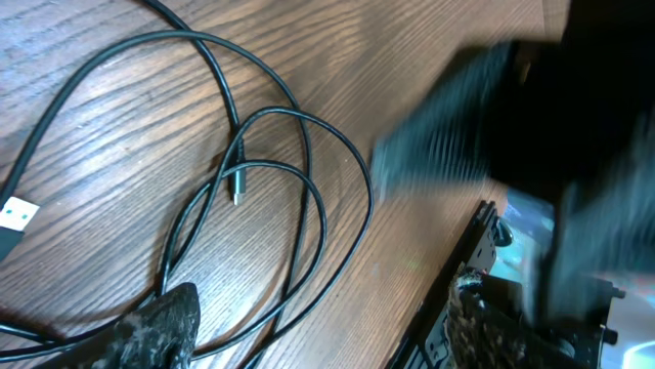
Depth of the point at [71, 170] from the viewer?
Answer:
approximately 161 mm
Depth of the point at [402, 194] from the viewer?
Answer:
approximately 361 mm
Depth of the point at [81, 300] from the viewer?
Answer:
approximately 168 mm
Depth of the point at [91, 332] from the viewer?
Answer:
approximately 172 mm
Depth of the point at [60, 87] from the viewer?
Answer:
approximately 156 mm
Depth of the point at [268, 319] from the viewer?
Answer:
approximately 241 mm
